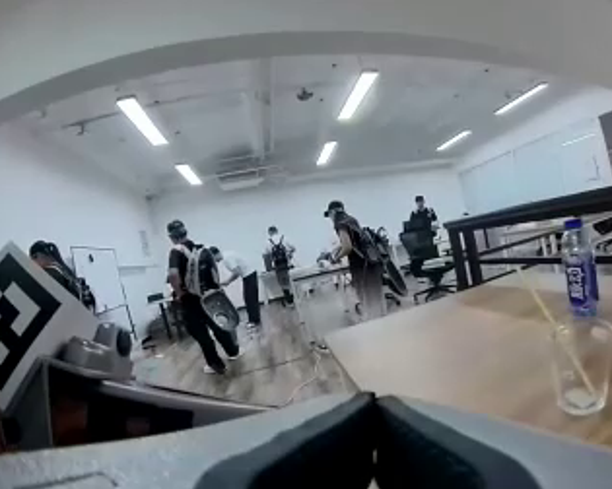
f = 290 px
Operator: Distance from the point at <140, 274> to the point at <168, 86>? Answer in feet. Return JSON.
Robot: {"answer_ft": 11.3}
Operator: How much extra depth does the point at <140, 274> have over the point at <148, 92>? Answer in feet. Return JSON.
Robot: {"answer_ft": 6.3}
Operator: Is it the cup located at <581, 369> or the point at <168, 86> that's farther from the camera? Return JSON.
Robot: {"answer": "point at <168, 86>"}
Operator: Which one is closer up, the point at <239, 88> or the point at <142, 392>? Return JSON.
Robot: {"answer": "point at <142, 392>"}
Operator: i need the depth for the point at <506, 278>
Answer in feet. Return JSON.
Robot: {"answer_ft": 3.1}
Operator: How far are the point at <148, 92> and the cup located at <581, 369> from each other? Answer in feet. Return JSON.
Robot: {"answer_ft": 14.8}
